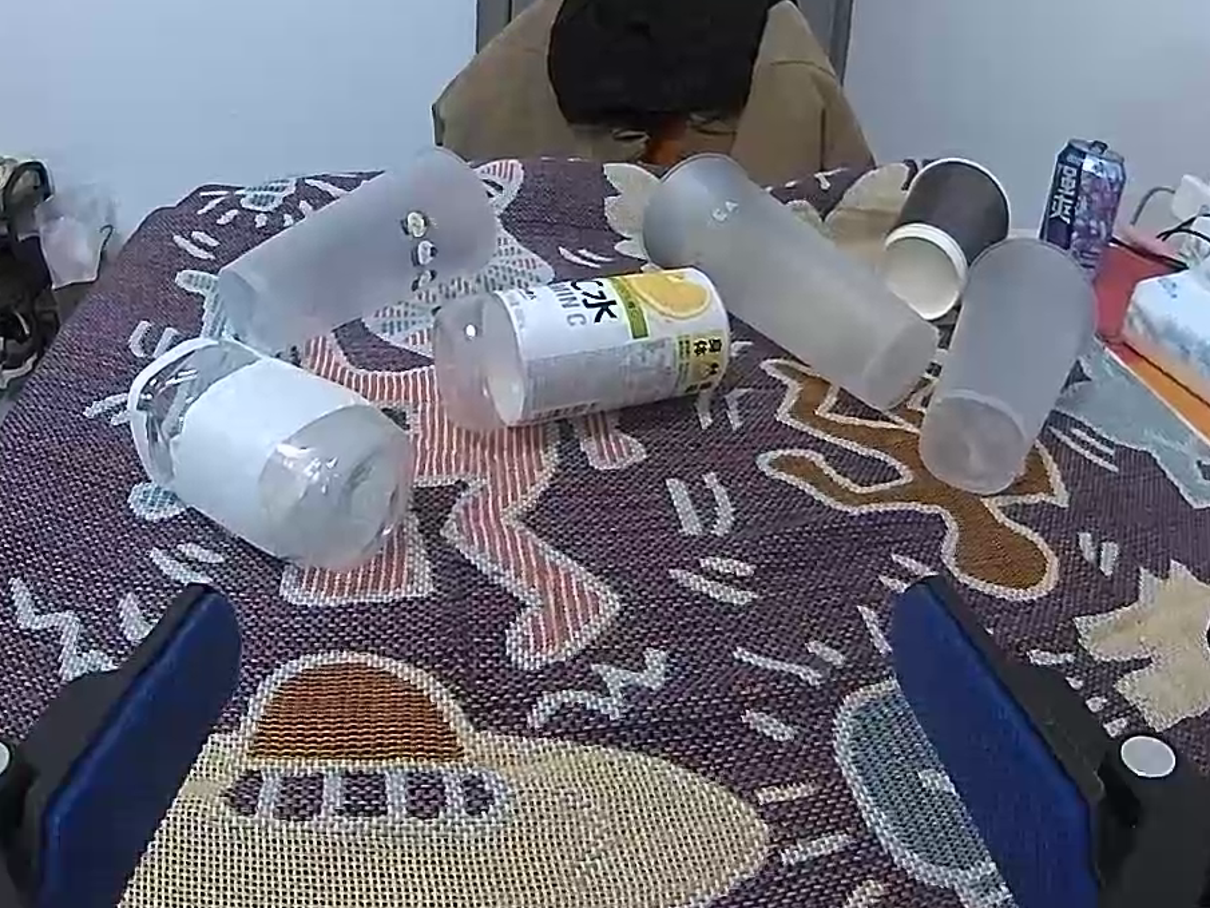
**Question:** If a laser pointer held at the white-labelled jar put its dot on the yellow-labelled bottle seen at (583, 343), in which direction across the image was it shining, right or left?
**Answer:** right

**Question:** Would a gripper starting at the right edge of the image have more or less risk of hitting the white-labelled jar than one at the left edge?
**Answer:** less

